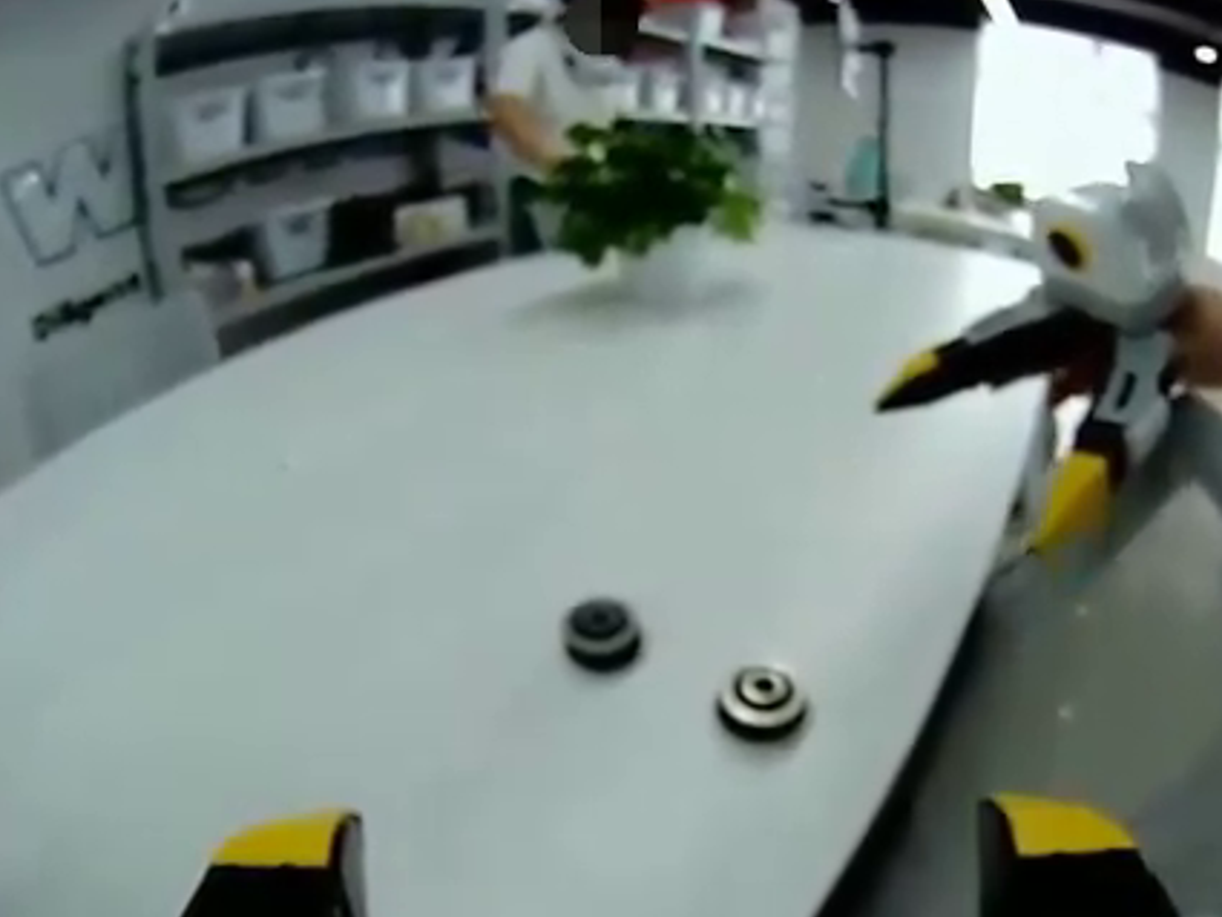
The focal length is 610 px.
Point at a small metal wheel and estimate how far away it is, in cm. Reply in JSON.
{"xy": [763, 708], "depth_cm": 27.8}
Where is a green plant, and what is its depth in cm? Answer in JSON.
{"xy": [634, 182], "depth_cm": 77.5}
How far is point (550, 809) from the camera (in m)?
0.25
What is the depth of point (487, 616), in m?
0.36
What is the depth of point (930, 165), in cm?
405.6
